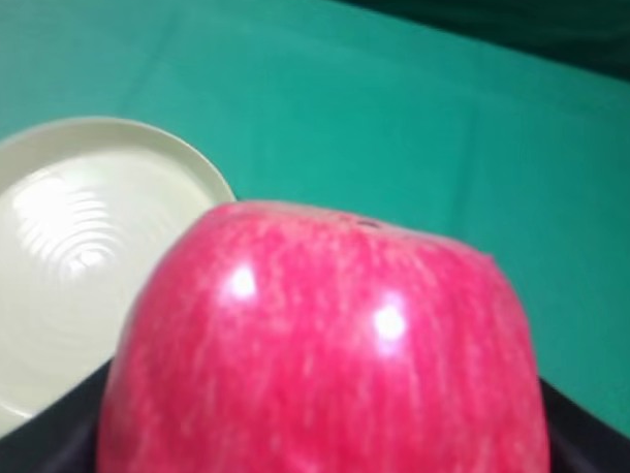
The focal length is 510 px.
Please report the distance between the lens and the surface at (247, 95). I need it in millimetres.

354 millimetres

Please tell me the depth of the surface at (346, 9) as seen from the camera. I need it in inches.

15.4 inches

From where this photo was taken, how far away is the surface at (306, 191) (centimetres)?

32.2 centimetres

